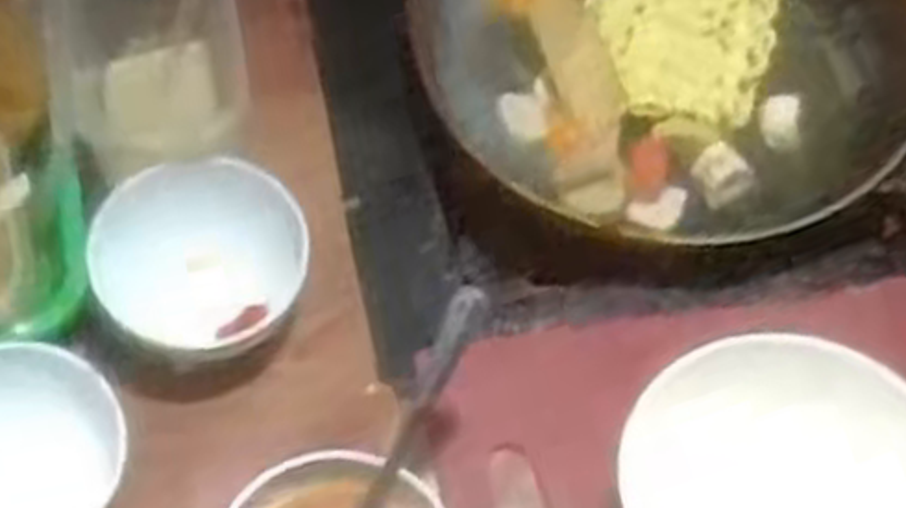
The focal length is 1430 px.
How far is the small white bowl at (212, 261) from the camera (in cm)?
64.0
